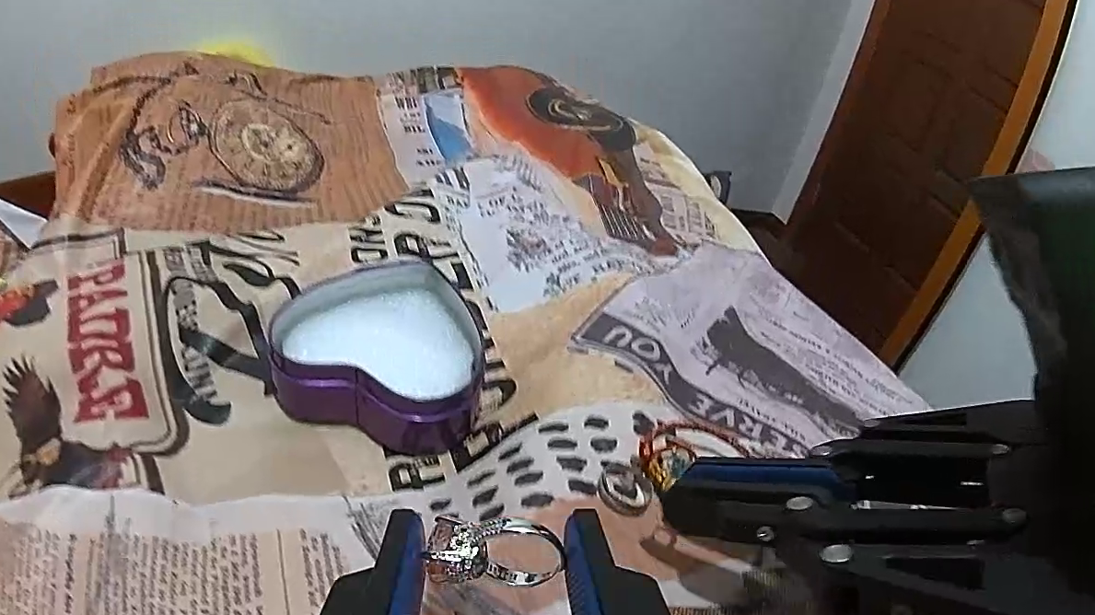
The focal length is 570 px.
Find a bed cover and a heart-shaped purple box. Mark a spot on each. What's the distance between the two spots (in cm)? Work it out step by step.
Bed cover: pixel (109, 492), depth ≈ 18.5 cm
Heart-shaped purple box: pixel (313, 392), depth ≈ 24.0 cm
Gap across the image ≈ 8.4 cm
Depth gap = 24.0 - 18.5 = 5.5 cm
Distance = √(gap across the image² + depth gap²) = √(8.4² + 5.5²) = 10.0 cm
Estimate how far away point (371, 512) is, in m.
0.222
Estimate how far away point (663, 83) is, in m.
1.553
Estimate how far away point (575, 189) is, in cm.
52.3
